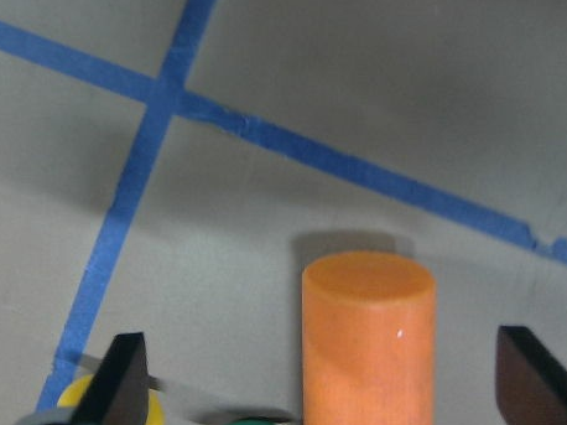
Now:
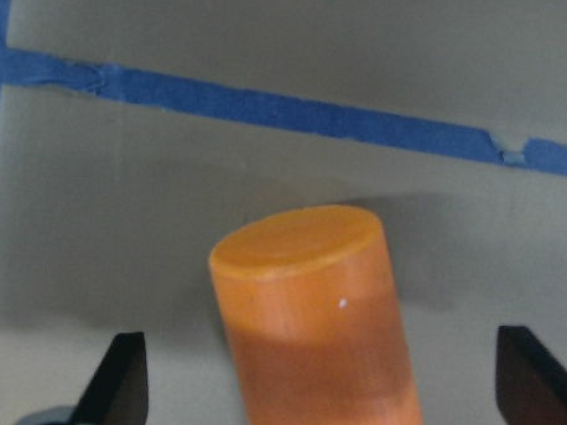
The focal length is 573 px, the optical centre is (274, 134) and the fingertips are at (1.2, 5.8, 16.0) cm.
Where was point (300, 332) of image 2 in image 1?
[364, 347]
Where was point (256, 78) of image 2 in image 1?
[360, 149]
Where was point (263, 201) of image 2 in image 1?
[344, 238]
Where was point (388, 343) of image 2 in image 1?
[424, 368]
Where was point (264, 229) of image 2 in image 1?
[346, 264]
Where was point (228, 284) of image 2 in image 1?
[314, 296]
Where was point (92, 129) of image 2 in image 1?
[231, 160]
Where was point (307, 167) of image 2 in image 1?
[383, 221]
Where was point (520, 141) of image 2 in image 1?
[552, 237]
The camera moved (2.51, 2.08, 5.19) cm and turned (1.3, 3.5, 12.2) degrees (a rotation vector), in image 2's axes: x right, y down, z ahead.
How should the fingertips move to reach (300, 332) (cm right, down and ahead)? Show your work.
Same point in image 1: (364, 347)
Lens distortion: small
Without the rotation = (364, 347) rotated by (-1.3, -3.5, -12.2) degrees = (373, 339)
Shift in x = 373 − 300 = 73 px
Pixels from centre = 373 − 274 = 99 px
Depth = (focal length × move right − pixels from centre × move ahead) ÷ shift = (573 × 2.51 − 99 × 5.19) ÷ 73 = (1438.23 − 513.81) ÷ 73 = 924.42 ÷ 73 = 12.7 cm
Right of the camera = (x − centre x) × depth ÷ focal length = (300 − 274) × 12.7 ÷ 573 = 0.6 cm
Down from the camera = (y − centre y) × depth ÷ focal length = (332 − 134) × 12.7 ÷ 573 = 4.4 cm
Offset = (right, down, depth) − fingertips = (0.6, 4.4, 12.7) − (1.2, 5.8, 16.0) = (-0.6, -1.4, -3.3) cm
Between the fingers? maybe
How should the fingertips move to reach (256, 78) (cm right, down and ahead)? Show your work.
Same point in image 1: (360, 149)
Lens distortion: small
Without the rotation = (360, 149) rotated by (-1.3, -3.5, -12.2) degrees = (327, 147)
Shift in x = 327 − 256 = 71 px
Pixels from centre = 327 − 274 = 53 px
Depth = (focal length × move right − pixels from centre × move ahead) ÷ shift = (573 × 2.51 − 53 × 5.19) ÷ 71 = (1438.23 − 275.07) ÷ 71 = 1163.16 ÷ 71 = 16.4 cm
Right of the camera = (x − centre x) × depth ÷ focal length = (256 − 274) × 16.4 ÷ 573 = -0.5 cm
Down from the camera = (y − centre y) × depth ÷ focal length = (78 − 134) × 16.4 ÷ 573 = -1.6 cm
Offset = (right, down, depth) − fingertips = (-0.5, -1.6, 16.4) − (1.2, 5.8, 16.0) = (-1.7, -7.4, 0.4) cm
Between the fingers? no
